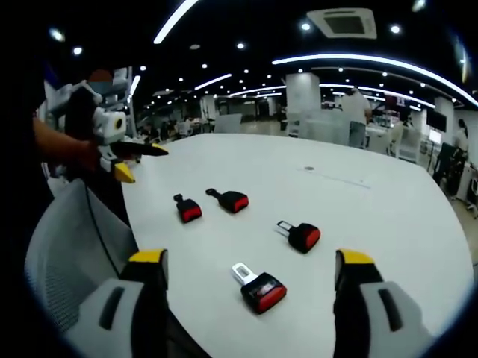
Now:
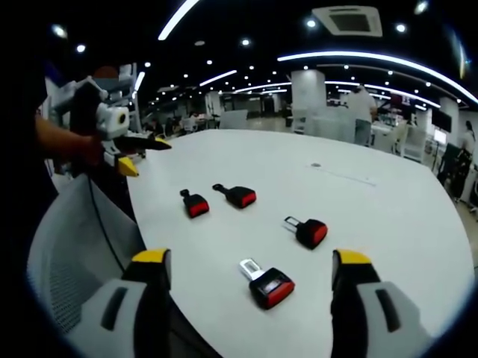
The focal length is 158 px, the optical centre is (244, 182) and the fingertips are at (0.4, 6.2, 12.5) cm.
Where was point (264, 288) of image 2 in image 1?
[255, 293]
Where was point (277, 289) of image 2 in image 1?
[269, 293]
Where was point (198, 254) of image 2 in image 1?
[191, 259]
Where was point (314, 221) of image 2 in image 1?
[307, 225]
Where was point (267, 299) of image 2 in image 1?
[259, 304]
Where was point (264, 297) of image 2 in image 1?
[255, 302]
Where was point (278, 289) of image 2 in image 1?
[270, 294]
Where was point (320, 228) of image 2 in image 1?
[312, 232]
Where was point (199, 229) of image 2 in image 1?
[193, 234]
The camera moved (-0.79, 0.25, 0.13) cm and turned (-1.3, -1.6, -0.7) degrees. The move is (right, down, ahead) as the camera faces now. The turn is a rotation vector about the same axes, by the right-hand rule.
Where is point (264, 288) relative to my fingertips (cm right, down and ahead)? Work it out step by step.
Same point in image 1: (255, 293)
Lens distortion: too large to triangulate
Estimated depth: about 16.6 cm
Right of the camera: about 2.5 cm
Down from the camera: about 13.5 cm
Offset = (right, down, depth) - fingertips = (2.5, 13.5, 16.6) - (0.4, 6.2, 12.5) = (2.1, 7.3, 4.1) cm
Between the fingers? no
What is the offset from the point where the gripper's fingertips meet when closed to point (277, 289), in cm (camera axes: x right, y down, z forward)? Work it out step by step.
Same point in image 1: (269, 293)
Lens distortion: too large to triangulate
Estimated depth: about 16.4 cm
Right of the camera: about 4.2 cm
Down from the camera: about 13.6 cm
Offset = (right, down, depth) - fingertips = (4.2, 13.6, 16.4) - (0.4, 6.2, 12.5) = (3.8, 7.4, 3.9) cm
Between the fingers? no
